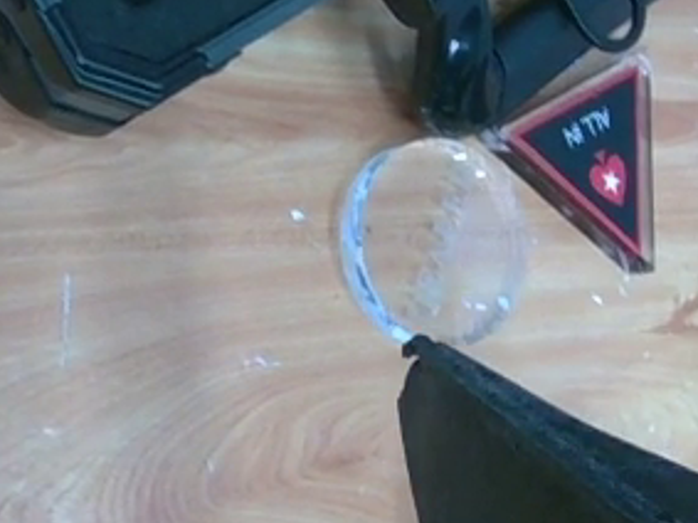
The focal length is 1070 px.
How far off is the spot at pixel (x=654, y=403) from whoever took this picture? (Unit: cm) Number only.
35.5
Depth reading at the spot at pixel (x=506, y=270)? (Unit: cm) Number only.
32.0
Which is farther away in this picture, the spot at pixel (x=553, y=280) or the spot at pixel (x=191, y=477)?
spot at pixel (x=553, y=280)
Checking: how far is the spot at pixel (x=193, y=97) from my camera right now? (Unit: cm) Number only.
27.1
Any idea how far the spot at pixel (x=506, y=270) is from the spot at pixel (x=193, y=97)? (Unit: cm) Number only.
10.5
Give me the depth of the spot at pixel (x=339, y=28). (Unit: cm) Number only.
29.9
please estimate depth for the spot at pixel (x=366, y=275)
(Unit: cm) Number only.
29.3
